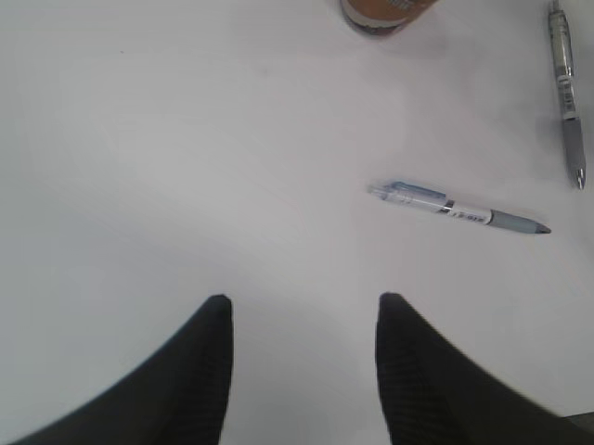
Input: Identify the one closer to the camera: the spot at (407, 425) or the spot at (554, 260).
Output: the spot at (407, 425)
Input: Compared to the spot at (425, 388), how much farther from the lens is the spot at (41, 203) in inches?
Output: 7.1 inches
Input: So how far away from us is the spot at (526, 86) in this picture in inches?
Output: 13.4 inches
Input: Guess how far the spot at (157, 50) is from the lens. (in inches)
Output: 10.9 inches
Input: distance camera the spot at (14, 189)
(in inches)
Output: 10.2 inches
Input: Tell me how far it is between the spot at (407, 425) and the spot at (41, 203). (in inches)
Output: 9.6 inches
